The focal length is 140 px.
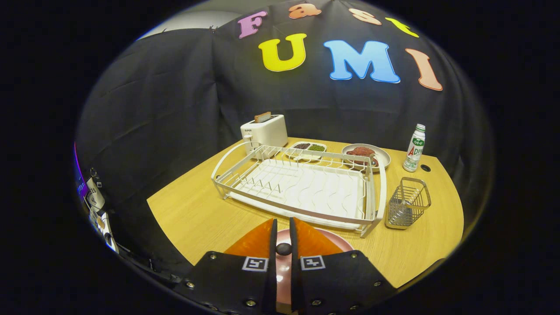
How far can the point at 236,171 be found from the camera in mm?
520

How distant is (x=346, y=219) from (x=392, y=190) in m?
0.24

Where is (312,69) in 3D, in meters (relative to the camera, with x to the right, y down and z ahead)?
(0.143, -0.543, 0.568)

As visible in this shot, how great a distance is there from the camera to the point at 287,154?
602 mm

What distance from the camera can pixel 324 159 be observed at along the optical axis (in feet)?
1.75

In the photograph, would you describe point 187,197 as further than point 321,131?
No

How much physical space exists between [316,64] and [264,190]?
0.71 metres

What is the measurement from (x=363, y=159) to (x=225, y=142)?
971 millimetres

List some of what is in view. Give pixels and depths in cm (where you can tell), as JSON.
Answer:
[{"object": "small bottle", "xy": [414, 148]}, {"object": "metal wire basket", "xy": [407, 203]}, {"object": "pink plate", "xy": [337, 241]}, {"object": "white wire dish rack", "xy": [302, 186]}, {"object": "white toaster", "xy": [265, 130], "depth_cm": 52.9}]

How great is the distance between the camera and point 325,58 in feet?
1.64

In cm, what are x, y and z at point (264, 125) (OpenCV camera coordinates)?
(-7.7, -16.5, 52.3)

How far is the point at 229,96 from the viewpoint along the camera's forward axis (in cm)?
85.3

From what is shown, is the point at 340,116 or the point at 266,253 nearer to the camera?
the point at 266,253

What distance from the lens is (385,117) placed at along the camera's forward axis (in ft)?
1.72

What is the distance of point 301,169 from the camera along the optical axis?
0.49 meters

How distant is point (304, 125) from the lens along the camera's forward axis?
76.1cm

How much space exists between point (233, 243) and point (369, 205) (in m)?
0.31

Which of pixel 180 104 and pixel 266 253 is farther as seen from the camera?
pixel 180 104
